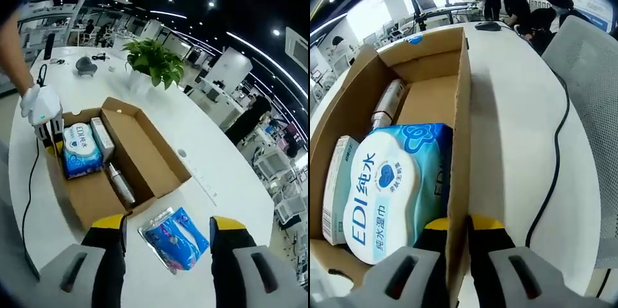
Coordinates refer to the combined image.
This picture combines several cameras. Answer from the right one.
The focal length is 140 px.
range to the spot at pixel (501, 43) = 26.6 centimeters
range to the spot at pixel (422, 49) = 15.5 centimeters
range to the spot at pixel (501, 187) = 12.5 centimeters
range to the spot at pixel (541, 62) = 21.3 centimeters
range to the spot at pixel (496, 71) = 20.3 centimeters
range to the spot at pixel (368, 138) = 9.7 centimeters
